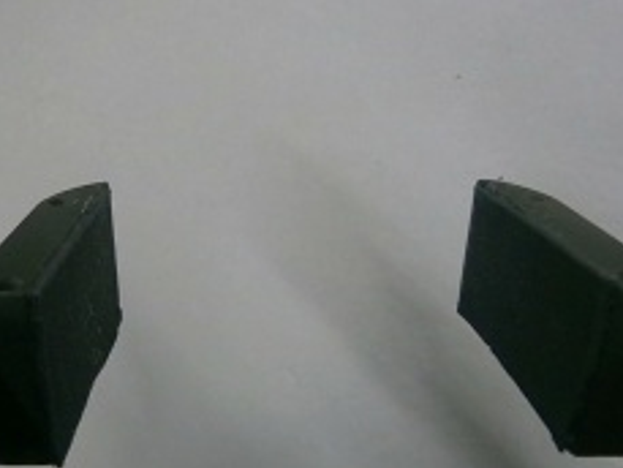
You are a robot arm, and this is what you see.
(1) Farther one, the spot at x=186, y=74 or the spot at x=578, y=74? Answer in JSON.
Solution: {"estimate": "spot at x=186, y=74"}
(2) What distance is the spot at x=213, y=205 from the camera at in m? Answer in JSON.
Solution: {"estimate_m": 0.160}
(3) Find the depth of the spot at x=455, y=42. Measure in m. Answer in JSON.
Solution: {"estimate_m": 0.164}
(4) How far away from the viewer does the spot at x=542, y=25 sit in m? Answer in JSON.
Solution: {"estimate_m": 0.161}
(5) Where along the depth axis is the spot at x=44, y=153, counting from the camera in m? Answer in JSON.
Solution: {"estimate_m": 0.178}
